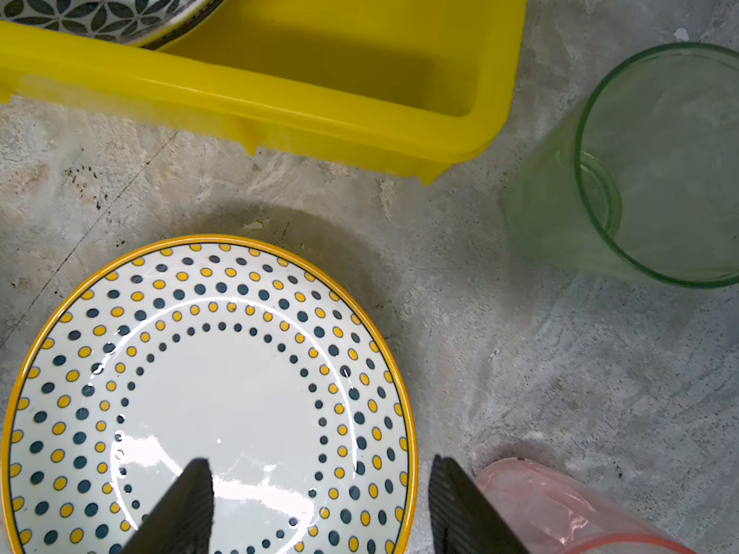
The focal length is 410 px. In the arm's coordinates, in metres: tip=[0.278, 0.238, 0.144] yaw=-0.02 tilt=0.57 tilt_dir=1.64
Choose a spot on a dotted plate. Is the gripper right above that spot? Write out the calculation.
Dotted plate: at (208, 351)
Where the gripper would land: (328, 372)
Offset right in the image ≈ -0.066 m
Offset up in the image ≈ 0.011 m
Image right, in the arm's axes = (cos(yaw), sin(yaw)) = (cos(-0.02), sin(-0.02)) = (1.000, -0.020)
Image up, in the arm's axes = (-sin(yaw), cos(yaw)) = (0.020, 1.000)
Move = offset right × image right + offset up × image up = -0.066 × (1.000, -0.020) + 0.011 × (0.020, 1.000) = (-0.066, 0.012) m
Goal = tip + move = (0.278, 0.238) + (-0.066, 0.012) = (0.212, 0.250) m
Length of the move = √((-0.066)² + 0.012²) = 0.067 m
Lined up (within 0.02 m)? 0.067 ≥ 0.02, so no
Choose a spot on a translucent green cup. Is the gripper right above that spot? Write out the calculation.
Translucent green cup: at (626, 200)
Where the gripper would land: (328, 372)
Offset right in the image ≈ 0.165 m
Offset up in the image ≈ 0.088 m
Image right, in the arm's axes = (cos(yaw), sin(yaw)) = (cos(-0.02), sin(-0.02)) = (1.000, -0.020)
Image up, in the arm's axes = (-sin(yaw), cos(yaw)) = (0.020, 1.000)
Move = offset right × image right + offset up × image up = 0.165 × (1.000, -0.020) + 0.088 × (0.020, 1.000) = (0.167, 0.085) m
Goal = tip + move = (0.278, 0.238) + (0.167, 0.085) = (0.445, 0.323) m
Length of the move = √(0.167² + 0.085²) = 0.187 m
Lined up (within 0.02 m)? 0.187 ≥ 0.02, so no
